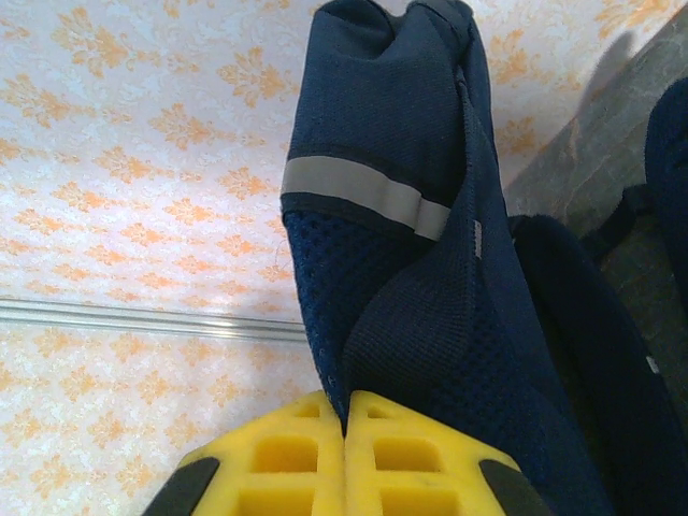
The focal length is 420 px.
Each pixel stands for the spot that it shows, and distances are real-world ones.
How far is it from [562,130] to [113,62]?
0.394 m

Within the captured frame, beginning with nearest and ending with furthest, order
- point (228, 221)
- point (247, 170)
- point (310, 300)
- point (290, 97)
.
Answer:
point (310, 300) < point (290, 97) < point (247, 170) < point (228, 221)

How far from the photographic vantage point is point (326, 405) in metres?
0.083

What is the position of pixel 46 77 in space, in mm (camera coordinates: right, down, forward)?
(-246, -144, 339)

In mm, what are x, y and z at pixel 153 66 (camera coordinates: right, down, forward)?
(-156, -151, 333)

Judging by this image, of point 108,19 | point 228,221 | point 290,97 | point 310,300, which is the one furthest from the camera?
point 228,221

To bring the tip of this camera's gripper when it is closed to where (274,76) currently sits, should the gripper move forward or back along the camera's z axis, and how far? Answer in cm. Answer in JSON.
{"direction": "forward", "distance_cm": 25.1}

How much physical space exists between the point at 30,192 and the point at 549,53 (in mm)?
545

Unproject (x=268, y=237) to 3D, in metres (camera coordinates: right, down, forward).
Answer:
(-0.108, -0.024, 0.568)

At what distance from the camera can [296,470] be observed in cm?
7.3

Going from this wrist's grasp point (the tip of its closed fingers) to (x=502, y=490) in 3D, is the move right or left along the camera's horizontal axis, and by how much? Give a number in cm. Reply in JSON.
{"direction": "right", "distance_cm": 2.0}

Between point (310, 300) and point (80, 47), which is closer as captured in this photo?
point (310, 300)

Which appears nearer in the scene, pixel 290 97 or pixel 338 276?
pixel 338 276

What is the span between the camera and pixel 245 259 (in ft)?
2.042

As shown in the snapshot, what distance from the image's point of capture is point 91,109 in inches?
14.55

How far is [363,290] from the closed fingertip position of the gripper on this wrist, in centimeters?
3.0

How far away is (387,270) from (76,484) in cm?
77.9

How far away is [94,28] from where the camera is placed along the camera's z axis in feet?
1.001

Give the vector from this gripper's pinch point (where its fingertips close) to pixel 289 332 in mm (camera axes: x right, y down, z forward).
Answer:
(-118, 122, 750)

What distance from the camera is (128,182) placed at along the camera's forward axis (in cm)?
46.1

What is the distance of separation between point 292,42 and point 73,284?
1.916ft

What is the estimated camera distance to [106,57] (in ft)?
1.069

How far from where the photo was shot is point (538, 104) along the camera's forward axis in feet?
1.215

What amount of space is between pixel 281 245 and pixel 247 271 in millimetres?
100

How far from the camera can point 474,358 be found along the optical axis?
0.107m

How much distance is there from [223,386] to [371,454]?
781mm

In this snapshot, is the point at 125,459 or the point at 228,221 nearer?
the point at 228,221
